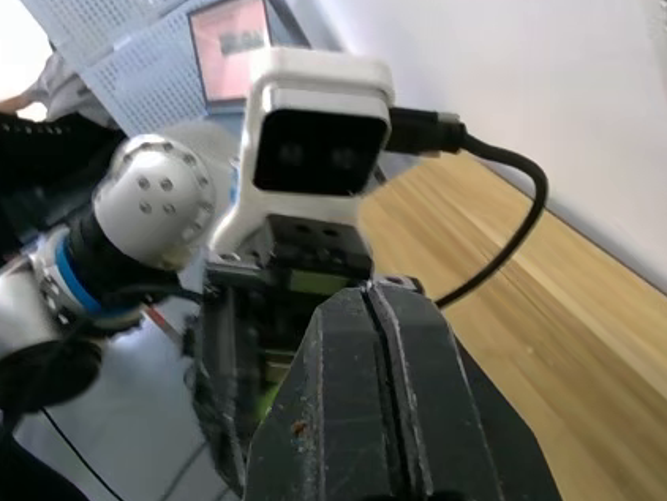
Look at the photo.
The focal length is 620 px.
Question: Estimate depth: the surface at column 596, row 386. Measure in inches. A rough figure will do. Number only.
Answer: 15

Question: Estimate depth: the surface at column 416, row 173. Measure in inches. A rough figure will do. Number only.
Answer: 27

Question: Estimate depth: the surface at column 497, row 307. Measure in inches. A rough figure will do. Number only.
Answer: 18

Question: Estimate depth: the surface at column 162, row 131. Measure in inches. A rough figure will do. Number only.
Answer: 12

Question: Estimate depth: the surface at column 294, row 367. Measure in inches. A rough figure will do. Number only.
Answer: 3

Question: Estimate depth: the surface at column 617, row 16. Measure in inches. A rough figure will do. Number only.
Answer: 13

